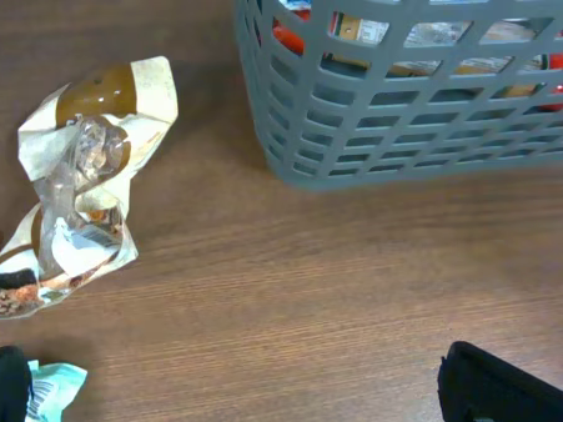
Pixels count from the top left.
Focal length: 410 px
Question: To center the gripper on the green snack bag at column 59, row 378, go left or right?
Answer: left

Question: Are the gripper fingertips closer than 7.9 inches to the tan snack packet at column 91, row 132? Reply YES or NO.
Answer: NO

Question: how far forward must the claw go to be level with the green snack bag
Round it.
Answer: 5 inches

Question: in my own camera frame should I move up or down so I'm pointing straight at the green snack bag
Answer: down

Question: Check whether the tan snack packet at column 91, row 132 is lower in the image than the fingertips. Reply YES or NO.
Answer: NO

